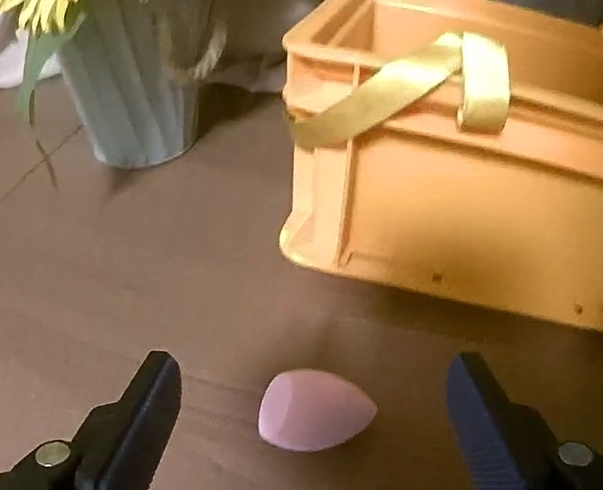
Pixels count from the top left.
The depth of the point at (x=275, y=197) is 14.1 in.
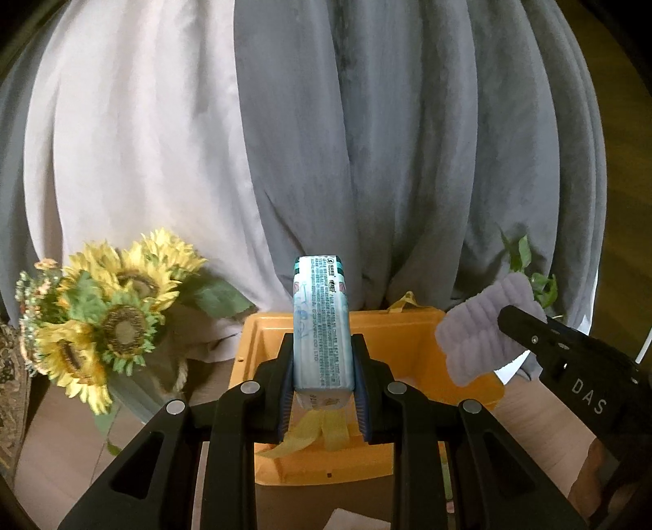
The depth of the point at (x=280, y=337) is 13.2 in.
